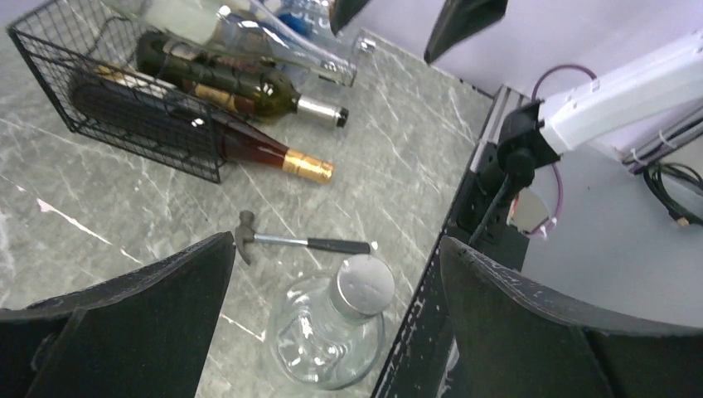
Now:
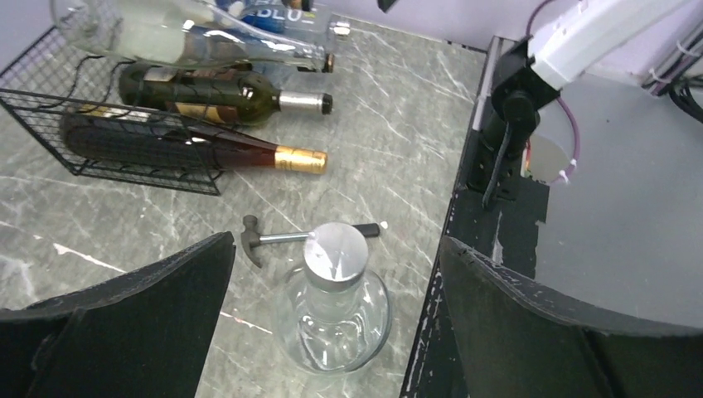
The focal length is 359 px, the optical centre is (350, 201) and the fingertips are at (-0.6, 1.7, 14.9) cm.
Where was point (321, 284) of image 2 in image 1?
[342, 309]
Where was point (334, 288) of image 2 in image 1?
[351, 315]
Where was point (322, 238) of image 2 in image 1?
[355, 269]
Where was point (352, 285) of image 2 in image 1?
[368, 318]
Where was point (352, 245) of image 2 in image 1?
[382, 283]
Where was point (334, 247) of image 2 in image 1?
[366, 281]
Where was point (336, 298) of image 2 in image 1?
[347, 323]
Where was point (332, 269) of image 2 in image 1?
[360, 300]
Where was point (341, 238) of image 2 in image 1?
[372, 274]
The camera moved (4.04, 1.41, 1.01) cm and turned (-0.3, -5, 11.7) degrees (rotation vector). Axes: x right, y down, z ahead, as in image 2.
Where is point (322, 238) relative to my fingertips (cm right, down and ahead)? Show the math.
Same point in image 1: (355, 269)
Lens distortion: small
Without the rotation = (355, 269) rotated by (0.3, 5, -11.7) degrees = (400, 262)
Shift in x = 400 − 322 = 78 px
Pixels from centre = 400 − 350 = 50 px
Depth = (focal length × move right − pixels from centre × move ahead) / shift = (359 × 4.04 − 50 × 1.01) / 78 = (1450.36 − 50.5) / 78 = 1399.86 / 78 = 17.9 cm
Right of the camera = (x − centre x) × depth / focal length = (322 − 350) × 17.9 / 359 = -1.4 cm
Down from the camera = (y − centre y) × depth / focal length = (238 − 201) × 17.9 / 359 = 1.8 cm
From the fingertips = (right, down, depth) − fingertips = (-1.4, 1.8, 17.9) − (-0.6, 1.7, 14.9) = (-0.8, 0.1, 3.0) cm
Between the fingers? no
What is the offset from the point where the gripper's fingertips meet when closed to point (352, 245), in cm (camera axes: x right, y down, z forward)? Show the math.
Same point in image 1: (382, 283)
Lens distortion: small
Without the rotation = (382, 283) rotated by (0.3, 5, -11.7) degrees = (430, 271)
Shift in x = 430 − 352 = 78 px
Pixels from centre = 430 − 350 = 80 px
Depth = (focal length × move right − pixels from centre × move ahead) / shift = (359 × 4.04 − 80 × 1.01) / 78 = (1450.36 − 80.8) / 78 = 1369.56 / 78 = 17.6 cm
Right of the camera = (x − centre x) × depth / focal length = (352 − 350) × 17.6 / 359 = 0.1 cm
Down from the camera = (y − centre y) × depth / focal length = (245 − 201) × 17.6 / 359 = 2.2 cm
From the fingertips = (right, down, depth) − fingertips = (0.1, 2.2, 17.6) − (-0.6, 1.7, 14.9) = (0.7, 0.5, 2.7) cm
Between the fingers? no
